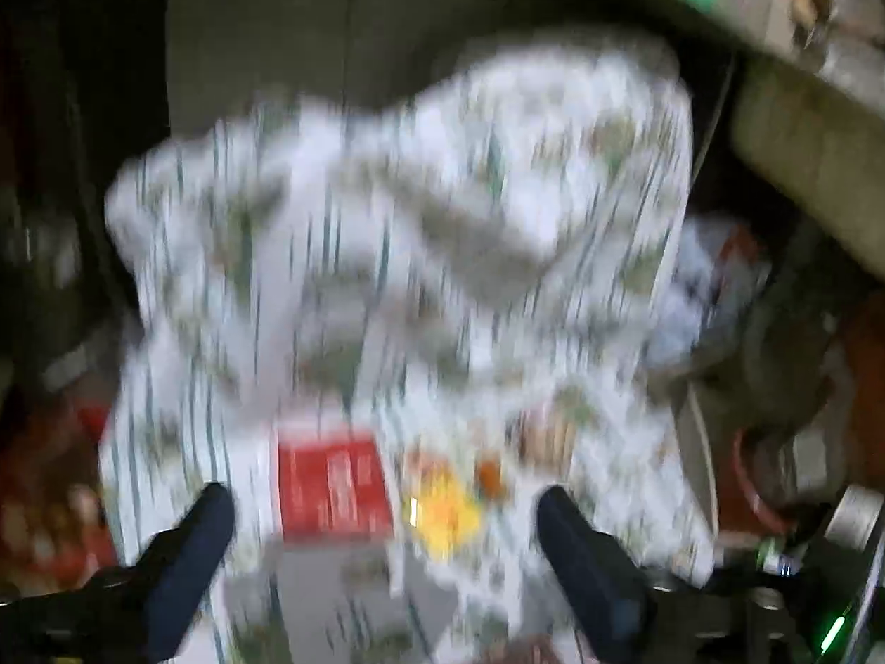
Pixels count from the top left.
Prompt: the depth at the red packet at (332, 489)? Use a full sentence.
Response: The estimated depth of the red packet at (332, 489) from the camera is 0.367 metres.

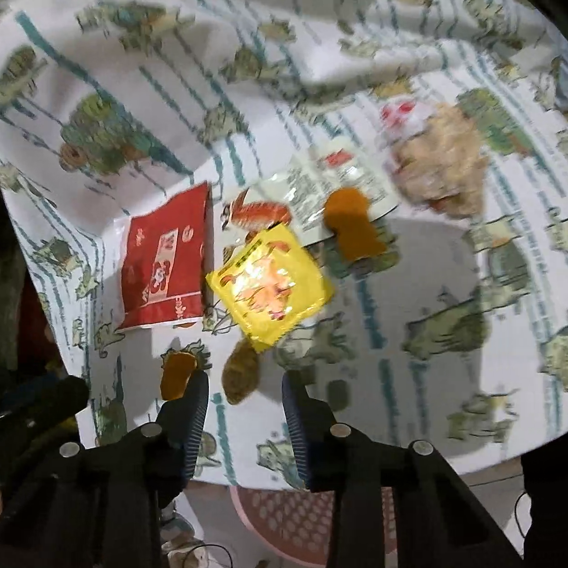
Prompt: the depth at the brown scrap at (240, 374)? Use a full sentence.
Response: The estimated depth of the brown scrap at (240, 374) from the camera is 0.156 metres.

